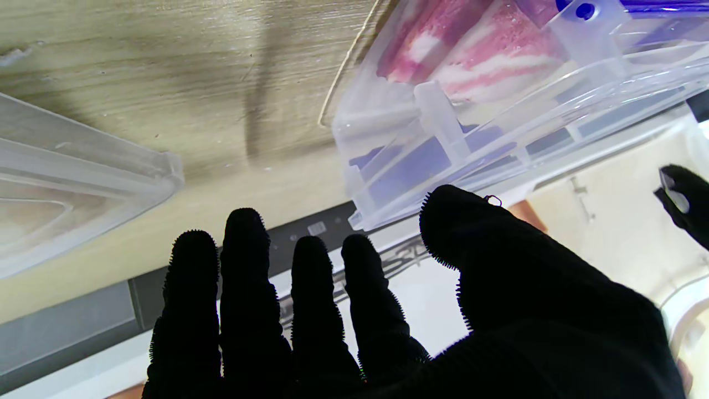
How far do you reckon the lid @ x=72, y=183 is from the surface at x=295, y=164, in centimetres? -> 14.0
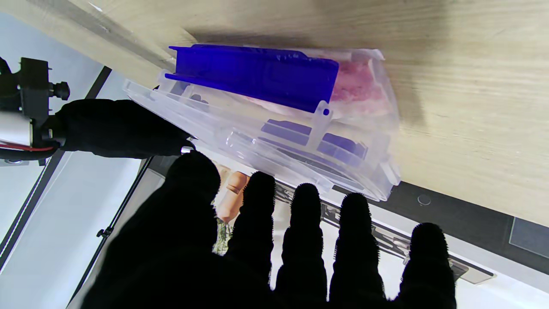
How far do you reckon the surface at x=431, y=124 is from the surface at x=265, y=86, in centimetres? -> 13.6
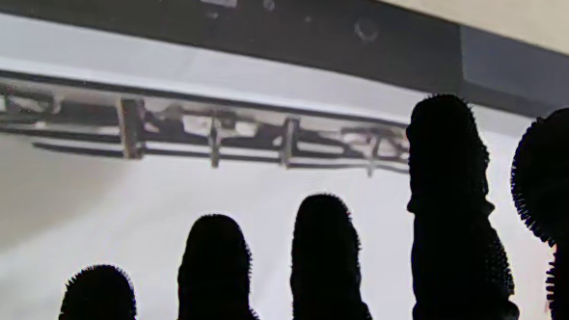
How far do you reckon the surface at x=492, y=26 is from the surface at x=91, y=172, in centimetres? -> 34.0
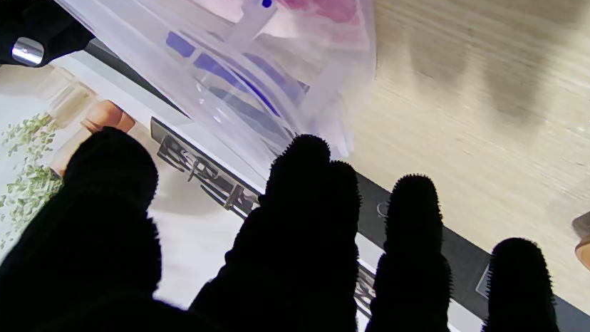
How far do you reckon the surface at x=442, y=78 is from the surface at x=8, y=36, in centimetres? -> 23.9
